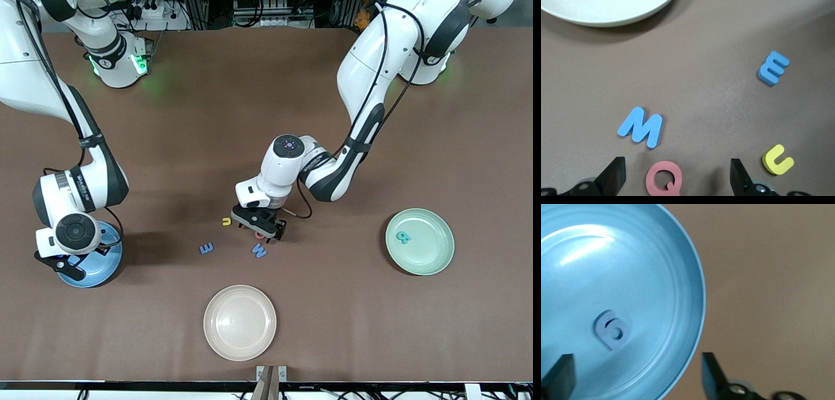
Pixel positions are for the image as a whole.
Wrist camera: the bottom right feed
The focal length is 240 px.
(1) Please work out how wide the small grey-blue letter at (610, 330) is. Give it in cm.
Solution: 2.3 cm
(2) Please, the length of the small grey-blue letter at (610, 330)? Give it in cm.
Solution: 3.3 cm
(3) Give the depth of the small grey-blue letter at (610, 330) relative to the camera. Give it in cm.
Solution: 20.1 cm
